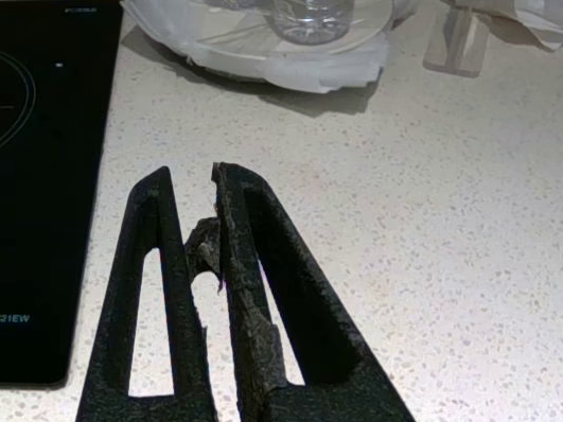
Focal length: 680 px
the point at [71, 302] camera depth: 15.3 inches
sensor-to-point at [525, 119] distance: 22.2 inches
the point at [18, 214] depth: 17.2 inches
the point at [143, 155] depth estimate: 19.5 inches
